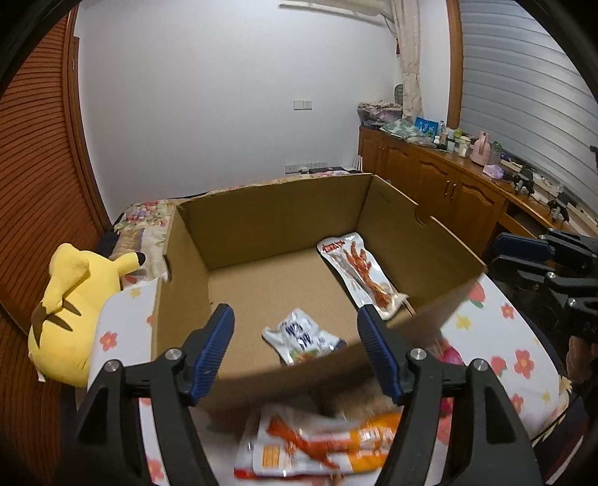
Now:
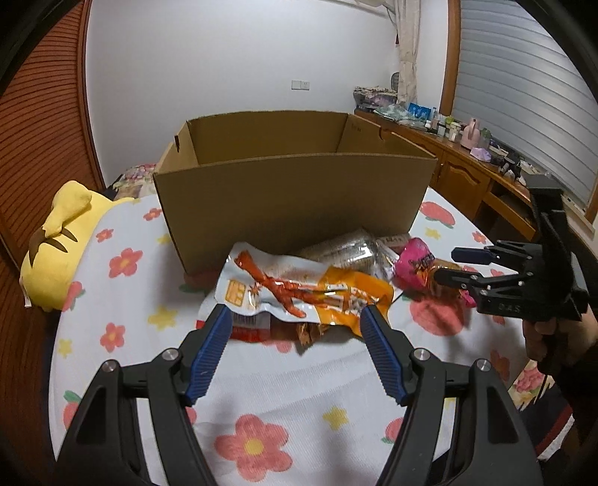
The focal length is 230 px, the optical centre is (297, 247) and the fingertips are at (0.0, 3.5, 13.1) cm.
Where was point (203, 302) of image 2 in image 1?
[237, 453]
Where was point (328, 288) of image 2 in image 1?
[360, 440]
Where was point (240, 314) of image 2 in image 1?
[278, 473]
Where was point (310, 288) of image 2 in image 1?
[343, 443]
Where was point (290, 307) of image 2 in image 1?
[324, 461]
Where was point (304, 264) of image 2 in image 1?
[336, 423]
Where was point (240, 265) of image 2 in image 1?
[273, 434]
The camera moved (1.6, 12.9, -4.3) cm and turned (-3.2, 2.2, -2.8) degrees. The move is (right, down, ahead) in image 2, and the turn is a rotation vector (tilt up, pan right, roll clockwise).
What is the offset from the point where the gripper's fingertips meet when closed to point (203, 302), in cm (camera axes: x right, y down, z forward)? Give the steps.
Match in image 1: (237, 453)
Lens distortion: too large to triangulate
Estimated depth ≈ 19.1 cm
Right of the camera ≈ -8.5 cm
Down from the camera ≈ 5.0 cm
Offset = (right, down, depth) − fingertips = (-8.5, 5.0, 19.1) − (0.0, 3.5, 13.1) = (-8.5, 1.5, 6.0) cm
Between the fingers? no
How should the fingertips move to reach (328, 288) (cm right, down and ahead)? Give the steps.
Match in image 1: (360, 440)
Lens distortion: too large to triangulate
Estimated depth ≈ 20.3 cm
Right of the camera = (x − centre x) × depth ÷ focal length = (328 − 297) × 20.3 ÷ 230 = 2.7 cm
Down from the camera = (y − centre y) × depth ÷ focal length = (288 − 247) × 20.3 ÷ 230 = 3.6 cm
Offset = (right, down, depth) − fingertips = (2.7, 3.6, 20.3) − (0.0, 3.5, 13.1) = (2.7, 0.1, 7.2) cm
Between the fingers? no
